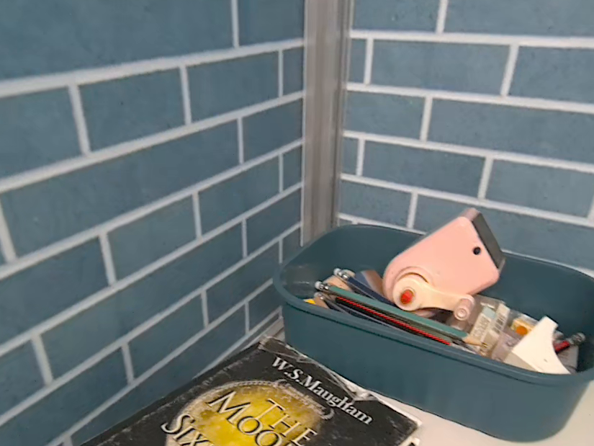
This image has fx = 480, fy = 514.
What depth would a depth sensor at the camera report for point 398,83 (centimeters)? Roughly is fine. Format: JSON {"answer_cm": 49}
Quick check: how far is point 196,317 from point 398,83 (centimeters)? Roughly is fine. Format: JSON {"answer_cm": 28}
So how far away from us is point 131,393 in this picture (centimeters)? Roughly is fine. Format: JSON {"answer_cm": 35}
For this image, determine the depth of point 39,338. In centimeters, please. Roughly is fine. Format: JSON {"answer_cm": 28}
100 cm — is point 446,106 closer than that to the camera? Format: JSON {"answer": true}
How far is point 469,94 from point 39,338 (centimeters)? Roughly is fine. Format: JSON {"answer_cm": 39}
